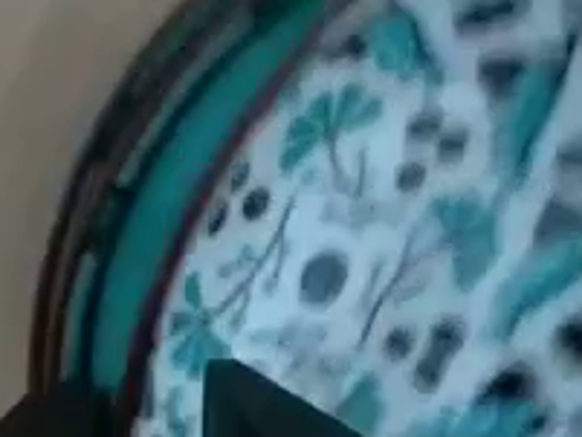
Input: Estimate how far the spot at pixel x=264, y=389 lies from the spot at pixel x=131, y=30 in the physical scene.
Output: 24.9cm
Input: From where the camera sits, does the spot at pixel x=230, y=386 lie nearer than the spot at pixel x=131, y=30?
Output: Yes
Input: Looking at this photo, what's the depth of the spot at pixel x=10, y=114?
Output: 30.8cm
Input: Order the spot at pixel x=114, y=10 and the spot at pixel x=264, y=389 by distance to the camera: which is closest?
Output: The spot at pixel x=264, y=389
Input: Using depth, how far is the spot at pixel x=114, y=10 from the spot at pixel x=230, y=386?
Output: 24.6cm
